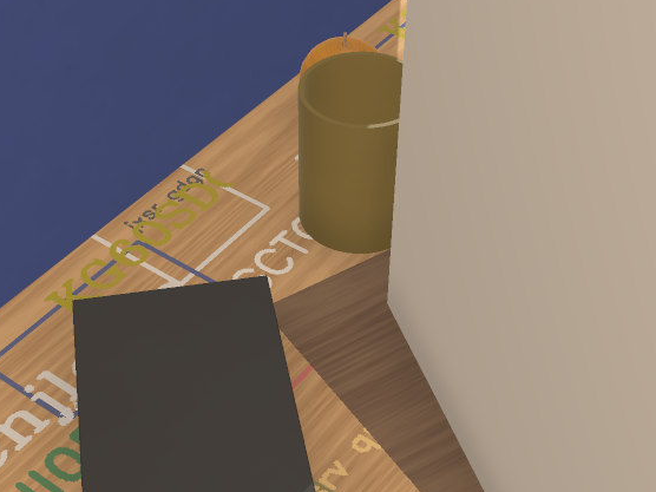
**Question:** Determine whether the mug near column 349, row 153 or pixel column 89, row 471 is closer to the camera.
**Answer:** pixel column 89, row 471

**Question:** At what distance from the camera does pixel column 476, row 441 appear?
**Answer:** roughly 59.5 centimeters

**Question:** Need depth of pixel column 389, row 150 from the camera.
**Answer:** roughly 67.4 centimeters

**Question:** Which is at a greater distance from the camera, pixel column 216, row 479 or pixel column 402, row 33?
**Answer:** pixel column 402, row 33

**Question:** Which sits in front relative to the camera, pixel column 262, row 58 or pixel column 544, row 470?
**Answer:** pixel column 544, row 470

